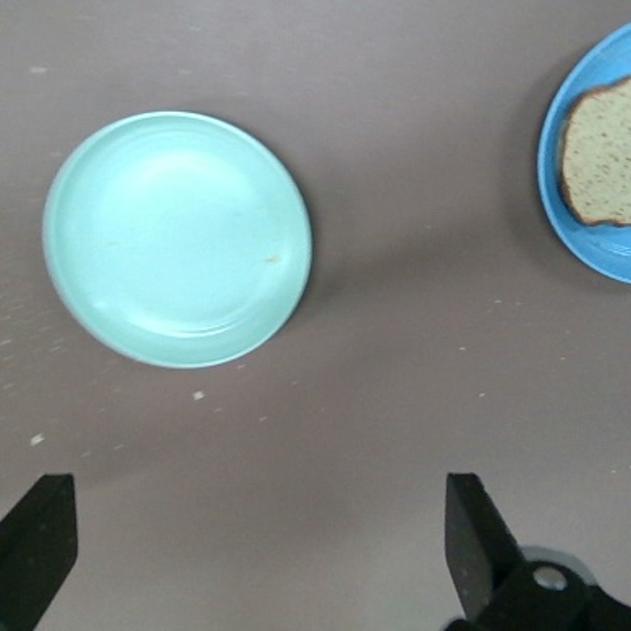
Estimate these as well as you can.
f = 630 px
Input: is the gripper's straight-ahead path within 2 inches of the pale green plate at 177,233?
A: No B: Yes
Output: A: No
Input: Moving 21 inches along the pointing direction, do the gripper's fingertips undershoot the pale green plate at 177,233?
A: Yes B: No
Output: B: No
